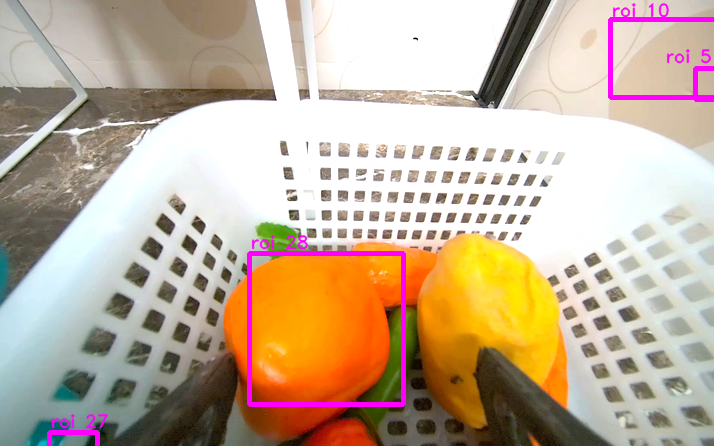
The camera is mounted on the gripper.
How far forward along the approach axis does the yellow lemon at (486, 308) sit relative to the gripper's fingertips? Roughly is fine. 11 mm
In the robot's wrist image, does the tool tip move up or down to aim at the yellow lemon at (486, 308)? up
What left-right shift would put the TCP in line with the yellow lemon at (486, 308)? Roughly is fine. right by 52 mm
